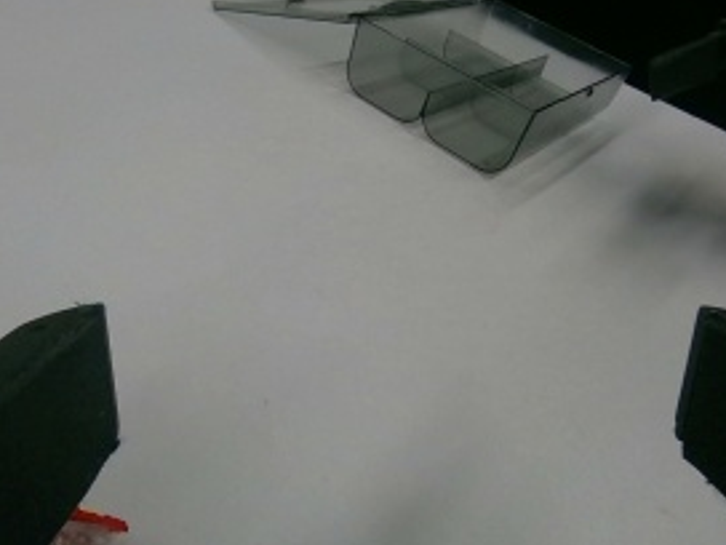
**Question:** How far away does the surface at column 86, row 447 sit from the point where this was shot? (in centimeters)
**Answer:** 7.8 centimeters

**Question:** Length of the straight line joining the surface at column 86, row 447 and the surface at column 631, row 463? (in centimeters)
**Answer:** 19.5 centimeters

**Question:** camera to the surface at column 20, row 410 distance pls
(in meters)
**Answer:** 0.065 meters

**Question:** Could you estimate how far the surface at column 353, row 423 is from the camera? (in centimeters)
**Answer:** 19.1 centimeters

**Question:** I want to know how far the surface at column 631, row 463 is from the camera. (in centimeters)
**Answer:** 21.1 centimeters

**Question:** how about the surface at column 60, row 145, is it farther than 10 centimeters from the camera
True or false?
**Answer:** true

